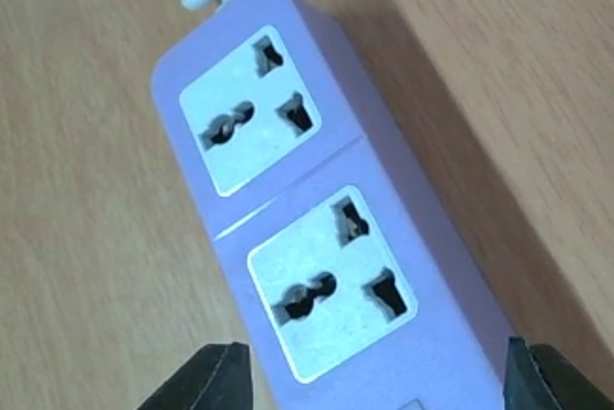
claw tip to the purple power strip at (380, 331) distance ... 66 millimeters
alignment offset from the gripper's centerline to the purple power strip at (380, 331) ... right: 1 millimeter and down: 39 millimeters
